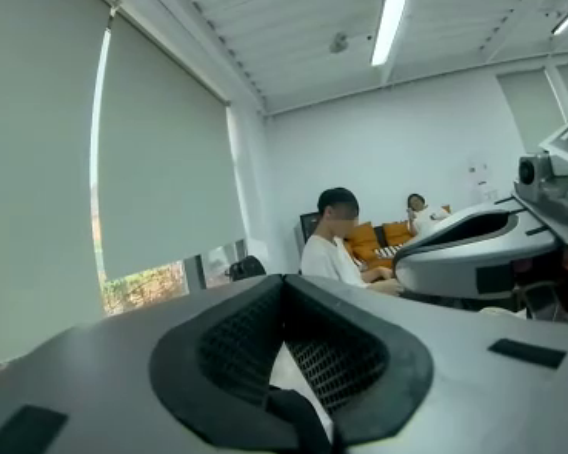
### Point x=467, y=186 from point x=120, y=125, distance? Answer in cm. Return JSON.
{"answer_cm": 459.3}

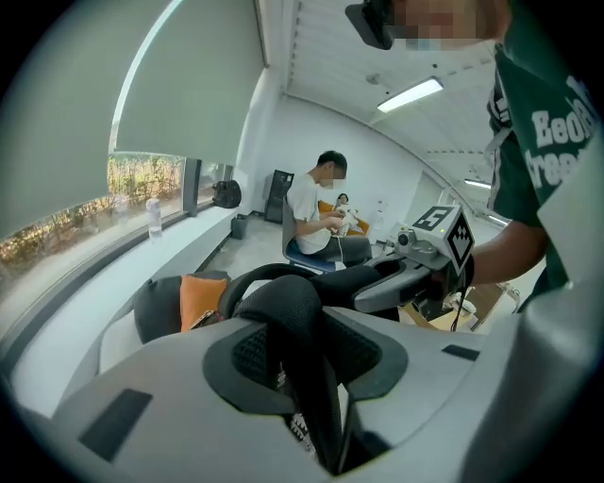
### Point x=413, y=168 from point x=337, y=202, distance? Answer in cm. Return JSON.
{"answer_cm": 291.7}

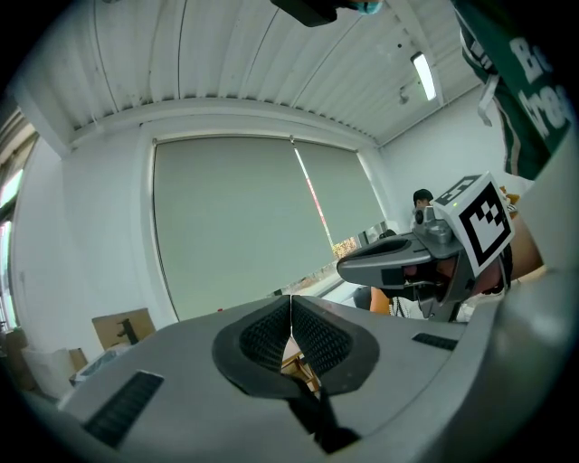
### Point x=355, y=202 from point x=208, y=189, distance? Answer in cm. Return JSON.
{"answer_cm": 234.9}

